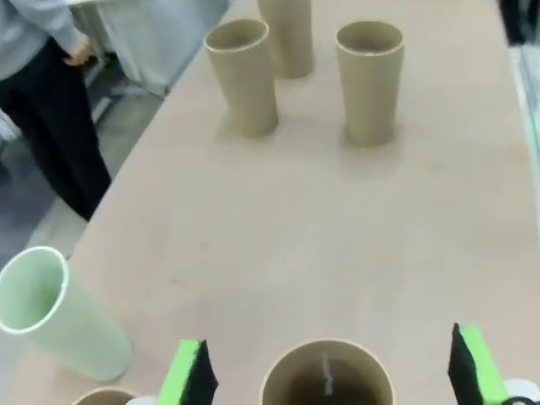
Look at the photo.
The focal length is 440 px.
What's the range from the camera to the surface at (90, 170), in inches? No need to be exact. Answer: 55 in
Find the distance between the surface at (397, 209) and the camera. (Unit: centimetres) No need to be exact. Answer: 53 cm
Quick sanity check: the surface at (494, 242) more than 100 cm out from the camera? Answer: nope
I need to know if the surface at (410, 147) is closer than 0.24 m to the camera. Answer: nope
